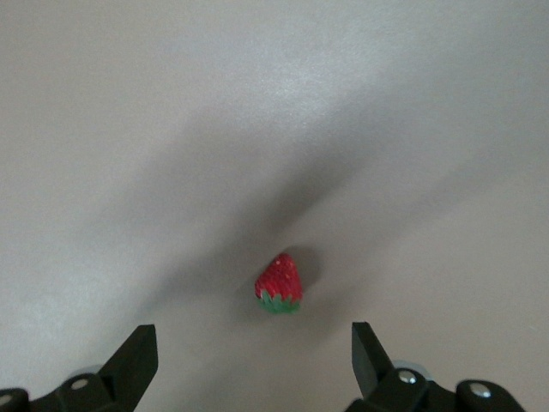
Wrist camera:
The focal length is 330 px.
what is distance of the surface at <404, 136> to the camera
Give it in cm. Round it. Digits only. 20
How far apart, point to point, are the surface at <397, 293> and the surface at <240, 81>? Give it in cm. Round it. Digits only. 17
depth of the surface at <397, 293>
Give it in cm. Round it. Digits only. 23
